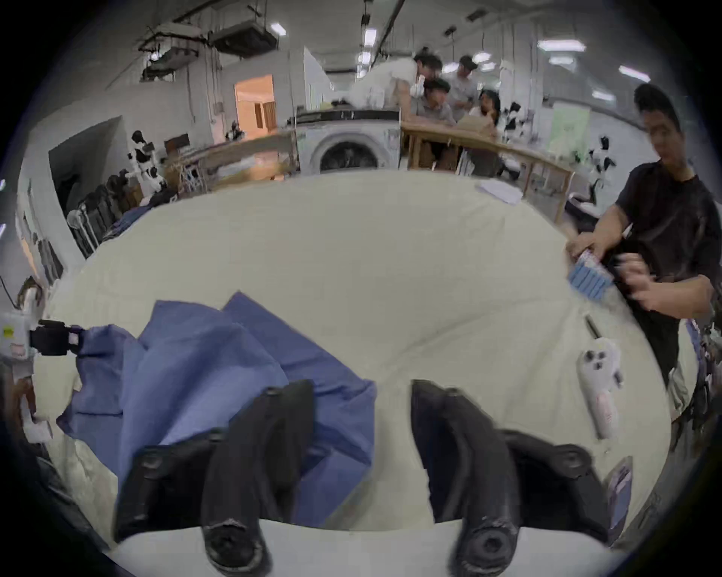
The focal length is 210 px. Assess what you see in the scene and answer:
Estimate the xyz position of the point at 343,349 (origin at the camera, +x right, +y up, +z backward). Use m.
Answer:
(-0.018, -0.063, -0.214)

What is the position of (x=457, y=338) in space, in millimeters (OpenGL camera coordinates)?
(108, -55, -219)

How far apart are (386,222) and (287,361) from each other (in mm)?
320

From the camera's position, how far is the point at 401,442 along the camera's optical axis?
14.7 cm

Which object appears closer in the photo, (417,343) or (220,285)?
(417,343)

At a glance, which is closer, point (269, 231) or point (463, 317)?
point (463, 317)

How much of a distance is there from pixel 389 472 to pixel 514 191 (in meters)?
0.94

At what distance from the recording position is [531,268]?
310 millimetres

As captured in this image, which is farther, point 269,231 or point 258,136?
point 258,136

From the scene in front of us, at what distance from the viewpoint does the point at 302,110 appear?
86.7cm

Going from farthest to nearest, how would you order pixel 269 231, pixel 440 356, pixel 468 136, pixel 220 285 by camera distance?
pixel 468 136 > pixel 269 231 > pixel 220 285 > pixel 440 356

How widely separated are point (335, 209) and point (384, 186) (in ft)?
0.71

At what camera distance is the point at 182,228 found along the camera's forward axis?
0.47 metres

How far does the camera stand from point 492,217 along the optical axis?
45.0cm

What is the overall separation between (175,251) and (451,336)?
1.880 ft

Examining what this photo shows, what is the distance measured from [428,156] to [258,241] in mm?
1881

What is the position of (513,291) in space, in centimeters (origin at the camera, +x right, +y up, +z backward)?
(23.0, -0.4, -27.0)

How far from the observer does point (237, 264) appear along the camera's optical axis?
32.2cm

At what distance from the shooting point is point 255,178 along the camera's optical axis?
4.122 ft

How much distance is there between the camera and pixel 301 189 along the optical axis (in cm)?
58.8

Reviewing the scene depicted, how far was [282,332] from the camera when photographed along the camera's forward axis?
0.22 metres

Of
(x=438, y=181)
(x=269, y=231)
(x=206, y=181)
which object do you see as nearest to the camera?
(x=269, y=231)

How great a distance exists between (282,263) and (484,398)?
0.32m
